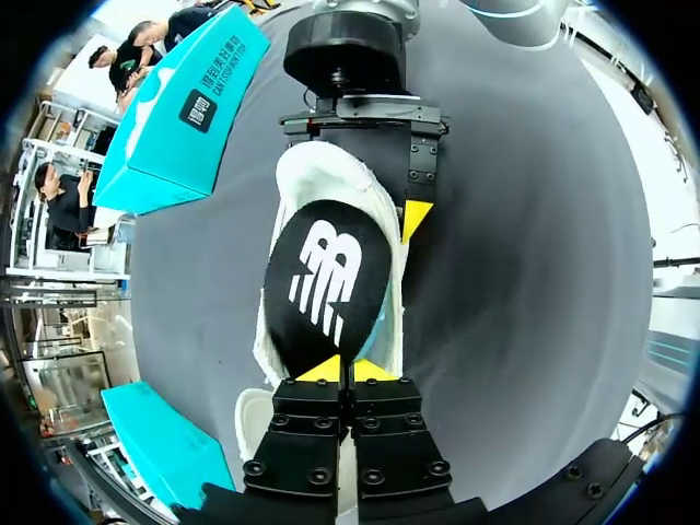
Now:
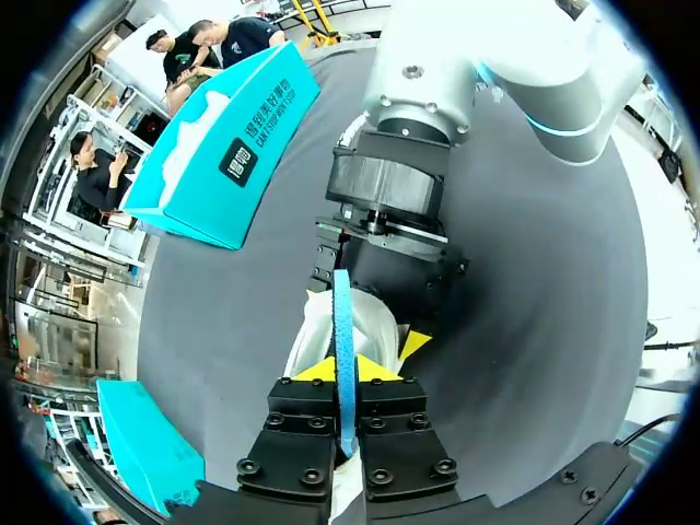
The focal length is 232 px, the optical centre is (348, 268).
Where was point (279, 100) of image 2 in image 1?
[231, 53]
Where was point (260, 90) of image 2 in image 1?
[211, 47]
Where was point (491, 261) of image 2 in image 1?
[474, 144]
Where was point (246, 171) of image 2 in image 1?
[207, 118]
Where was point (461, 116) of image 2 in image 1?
[405, 4]
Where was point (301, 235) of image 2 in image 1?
[271, 160]
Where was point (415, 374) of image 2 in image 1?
[422, 271]
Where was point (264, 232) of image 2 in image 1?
[233, 171]
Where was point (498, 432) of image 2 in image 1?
[530, 330]
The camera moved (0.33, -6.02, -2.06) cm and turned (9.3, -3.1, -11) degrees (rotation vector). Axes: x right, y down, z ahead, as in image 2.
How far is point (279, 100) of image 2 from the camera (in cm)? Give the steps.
Match in image 1: (231, 53)
Lens distortion: too large to triangulate
Depth by eye ~ 29.3 cm
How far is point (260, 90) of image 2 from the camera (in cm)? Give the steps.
Match in image 1: (211, 47)
Lens distortion: too large to triangulate
Depth by eye ~ 25.3 cm
